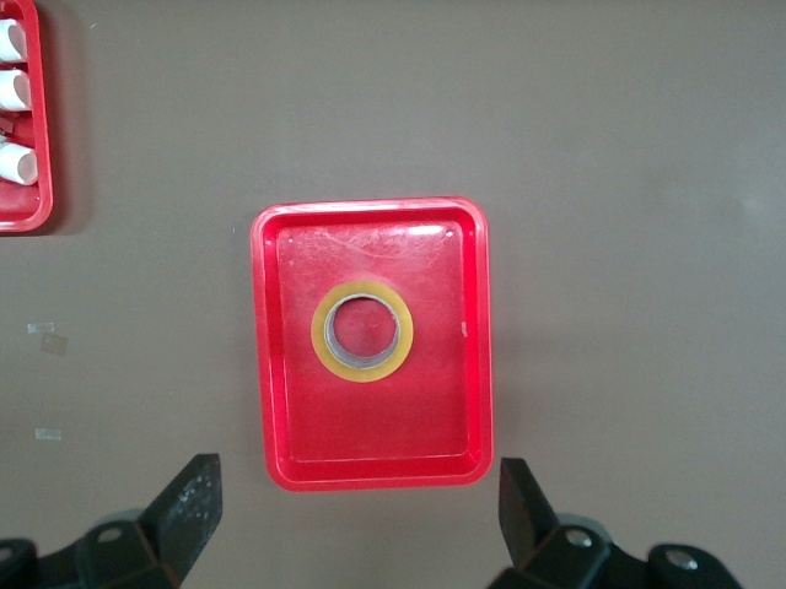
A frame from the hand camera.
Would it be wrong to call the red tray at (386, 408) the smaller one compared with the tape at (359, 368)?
yes
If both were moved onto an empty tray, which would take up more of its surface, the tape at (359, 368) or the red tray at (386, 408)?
the red tray
